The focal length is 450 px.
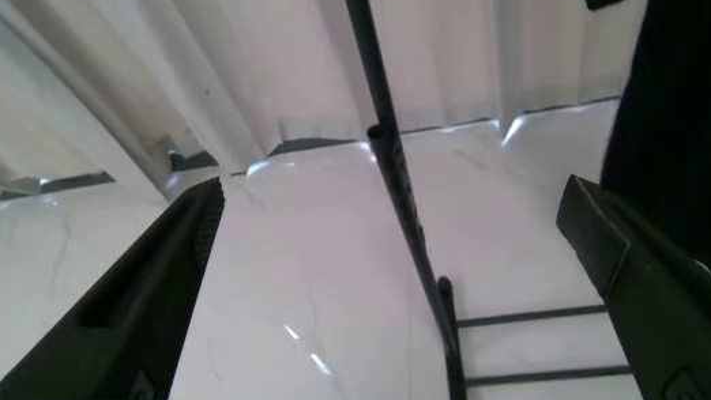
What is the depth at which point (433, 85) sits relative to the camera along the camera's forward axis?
1384mm

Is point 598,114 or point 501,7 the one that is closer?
point 501,7

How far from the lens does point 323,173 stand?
1549 mm

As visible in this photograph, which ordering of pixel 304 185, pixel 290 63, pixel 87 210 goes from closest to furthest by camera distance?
1. pixel 290 63
2. pixel 304 185
3. pixel 87 210

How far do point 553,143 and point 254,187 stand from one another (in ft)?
3.316

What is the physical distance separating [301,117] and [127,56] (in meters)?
0.565

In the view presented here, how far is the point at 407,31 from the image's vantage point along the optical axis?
123.7 cm

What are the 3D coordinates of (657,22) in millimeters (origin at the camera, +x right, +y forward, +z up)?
(391, 570, 231)

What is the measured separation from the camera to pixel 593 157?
4.244 ft

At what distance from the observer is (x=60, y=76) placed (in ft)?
4.336

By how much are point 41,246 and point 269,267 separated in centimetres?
101.3

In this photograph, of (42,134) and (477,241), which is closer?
(477,241)

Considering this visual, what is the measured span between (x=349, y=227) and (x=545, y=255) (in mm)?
564

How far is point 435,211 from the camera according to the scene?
4.353 ft

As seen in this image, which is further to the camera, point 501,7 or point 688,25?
point 501,7

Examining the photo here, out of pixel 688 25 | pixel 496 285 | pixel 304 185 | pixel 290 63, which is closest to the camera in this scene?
pixel 688 25

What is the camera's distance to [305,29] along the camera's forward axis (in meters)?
1.235

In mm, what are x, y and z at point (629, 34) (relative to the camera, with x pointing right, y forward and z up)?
(757, 1214, 457)

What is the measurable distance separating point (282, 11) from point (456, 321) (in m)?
0.936

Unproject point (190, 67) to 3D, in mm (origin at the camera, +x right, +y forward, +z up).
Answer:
(-482, 1293, 387)

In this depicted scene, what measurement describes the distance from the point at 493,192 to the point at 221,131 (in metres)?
0.895

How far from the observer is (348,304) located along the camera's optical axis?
121.2 centimetres

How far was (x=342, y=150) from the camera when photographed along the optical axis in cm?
159.3
